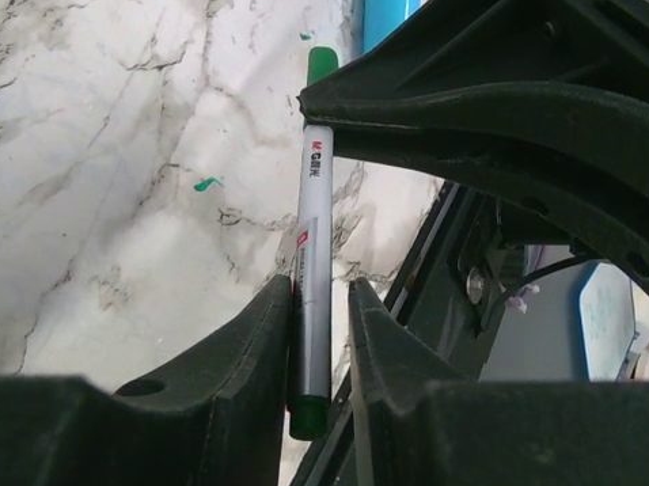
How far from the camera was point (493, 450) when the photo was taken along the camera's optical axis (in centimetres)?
3.2

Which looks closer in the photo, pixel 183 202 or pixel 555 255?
pixel 183 202

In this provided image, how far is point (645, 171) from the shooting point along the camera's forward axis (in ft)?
0.349

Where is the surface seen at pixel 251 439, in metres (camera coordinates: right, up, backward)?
(-0.010, -0.026, -0.072)

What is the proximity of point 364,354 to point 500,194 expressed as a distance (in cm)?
8.9

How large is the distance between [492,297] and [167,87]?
0.342 m

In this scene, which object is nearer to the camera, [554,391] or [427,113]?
[554,391]

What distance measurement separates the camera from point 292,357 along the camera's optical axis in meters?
0.128

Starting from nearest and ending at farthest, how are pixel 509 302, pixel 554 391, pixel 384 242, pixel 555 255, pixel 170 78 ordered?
pixel 554 391, pixel 170 78, pixel 384 242, pixel 509 302, pixel 555 255

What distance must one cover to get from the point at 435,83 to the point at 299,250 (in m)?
0.063

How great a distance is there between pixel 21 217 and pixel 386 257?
0.712 feet

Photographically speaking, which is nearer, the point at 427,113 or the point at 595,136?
the point at 595,136

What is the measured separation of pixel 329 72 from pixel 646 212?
0.112m

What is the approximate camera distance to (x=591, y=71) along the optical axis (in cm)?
12.0

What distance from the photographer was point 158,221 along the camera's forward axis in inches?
8.20

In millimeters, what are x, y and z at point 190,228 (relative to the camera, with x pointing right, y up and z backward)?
(-55, 6, -221)

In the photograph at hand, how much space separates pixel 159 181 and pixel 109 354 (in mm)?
67

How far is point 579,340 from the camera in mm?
699

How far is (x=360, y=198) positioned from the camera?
316mm

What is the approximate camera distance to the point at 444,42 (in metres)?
0.164

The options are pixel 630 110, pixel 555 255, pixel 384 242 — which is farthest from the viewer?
pixel 555 255

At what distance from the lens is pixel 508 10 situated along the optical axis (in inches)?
5.73

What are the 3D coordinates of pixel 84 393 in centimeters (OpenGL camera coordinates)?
(-1.5, -0.9, -3.4)
